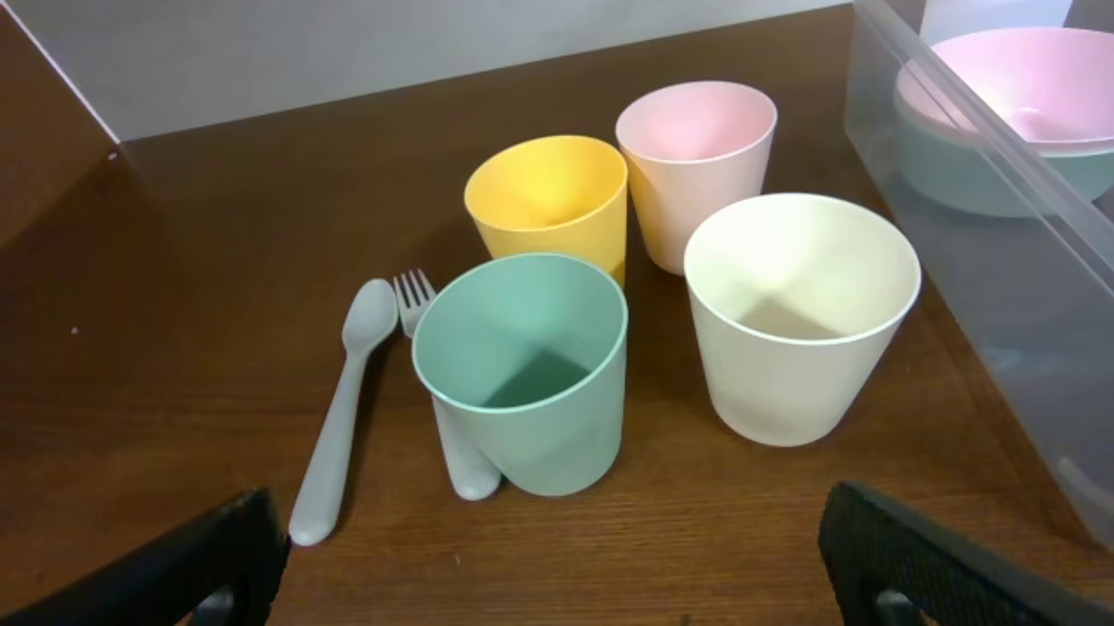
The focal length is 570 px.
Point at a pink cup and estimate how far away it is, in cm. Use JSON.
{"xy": [693, 129], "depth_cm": 31.0}
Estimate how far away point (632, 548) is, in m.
0.223
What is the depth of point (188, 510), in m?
0.274
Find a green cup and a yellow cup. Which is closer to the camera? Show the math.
Green cup: pixel (519, 338), depth ≈ 25.1 cm
Yellow cup: pixel (547, 188), depth ≈ 29.8 cm
Comparison: 25.1 < 29.8
Closer: green cup
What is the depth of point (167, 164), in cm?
56.9
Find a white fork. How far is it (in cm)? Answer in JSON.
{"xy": [474, 472], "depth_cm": 25.2}
